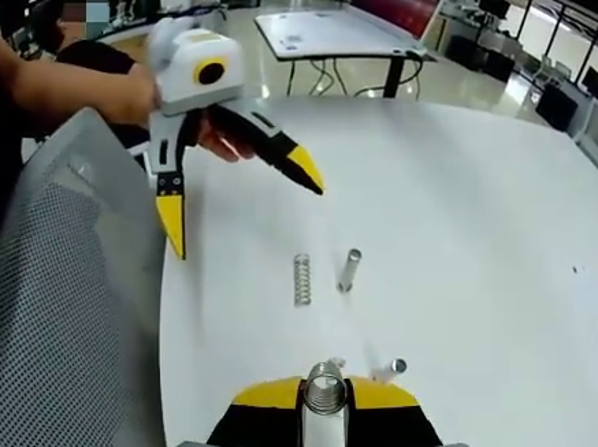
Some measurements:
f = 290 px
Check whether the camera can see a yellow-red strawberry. no
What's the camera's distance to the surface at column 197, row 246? Close to 12.5 inches.
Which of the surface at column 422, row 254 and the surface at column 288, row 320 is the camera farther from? The surface at column 422, row 254 sits farther back.
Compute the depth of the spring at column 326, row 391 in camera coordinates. Its depth is about 4.2 inches.
